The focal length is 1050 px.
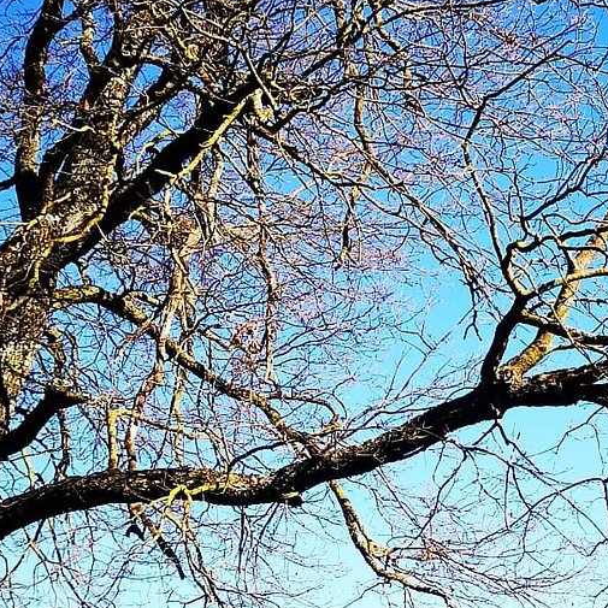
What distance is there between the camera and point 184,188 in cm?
505

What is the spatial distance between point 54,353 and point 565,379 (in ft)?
8.63

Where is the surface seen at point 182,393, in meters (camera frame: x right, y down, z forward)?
(-0.60, 0.45, 5.44)

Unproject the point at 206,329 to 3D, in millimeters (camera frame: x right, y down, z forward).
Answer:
(-488, 132, 5573)

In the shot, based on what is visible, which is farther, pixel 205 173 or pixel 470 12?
pixel 205 173

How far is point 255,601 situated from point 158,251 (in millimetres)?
2251

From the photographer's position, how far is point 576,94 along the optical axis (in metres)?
5.48

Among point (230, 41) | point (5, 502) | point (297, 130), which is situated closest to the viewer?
point (230, 41)

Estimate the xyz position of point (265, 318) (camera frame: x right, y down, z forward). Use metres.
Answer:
(-0.18, 0.07, 5.33)

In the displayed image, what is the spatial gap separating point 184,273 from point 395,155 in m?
1.14

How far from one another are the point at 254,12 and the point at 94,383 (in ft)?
6.74

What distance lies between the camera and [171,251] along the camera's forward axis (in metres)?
5.36

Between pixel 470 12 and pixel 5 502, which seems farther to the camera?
pixel 5 502

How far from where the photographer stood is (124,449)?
17.6ft

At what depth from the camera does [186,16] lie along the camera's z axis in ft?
14.2

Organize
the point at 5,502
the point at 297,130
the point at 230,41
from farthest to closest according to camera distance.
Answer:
the point at 5,502, the point at 297,130, the point at 230,41

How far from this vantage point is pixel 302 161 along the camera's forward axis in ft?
16.8

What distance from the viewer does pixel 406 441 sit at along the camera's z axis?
17.9 ft

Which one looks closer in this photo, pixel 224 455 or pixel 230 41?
pixel 230 41

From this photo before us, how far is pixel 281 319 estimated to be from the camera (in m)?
5.42

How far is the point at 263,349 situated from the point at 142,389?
63 cm

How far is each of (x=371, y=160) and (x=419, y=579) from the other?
2.86 m

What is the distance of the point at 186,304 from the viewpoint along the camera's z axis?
520 cm
